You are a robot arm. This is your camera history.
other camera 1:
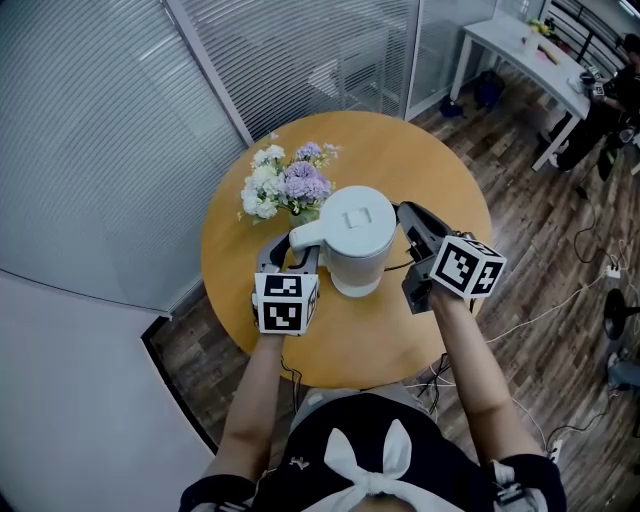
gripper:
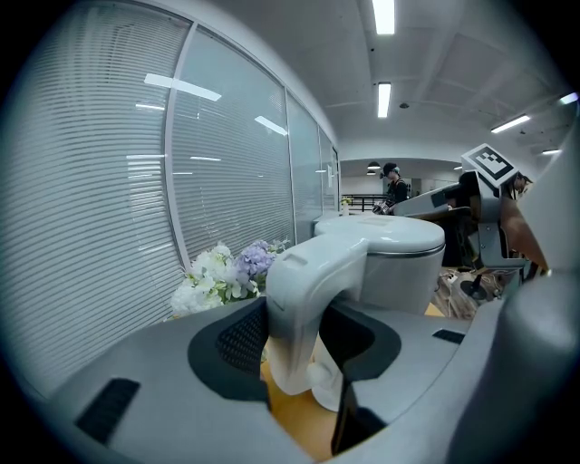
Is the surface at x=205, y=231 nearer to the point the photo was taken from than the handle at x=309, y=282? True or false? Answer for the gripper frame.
false
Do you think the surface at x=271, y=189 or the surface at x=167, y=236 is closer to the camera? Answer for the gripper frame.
Closer: the surface at x=167, y=236
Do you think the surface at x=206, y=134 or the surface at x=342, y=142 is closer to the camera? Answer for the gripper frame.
The surface at x=206, y=134, I think.
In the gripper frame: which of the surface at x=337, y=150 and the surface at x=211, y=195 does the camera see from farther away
The surface at x=337, y=150 lies farther out.
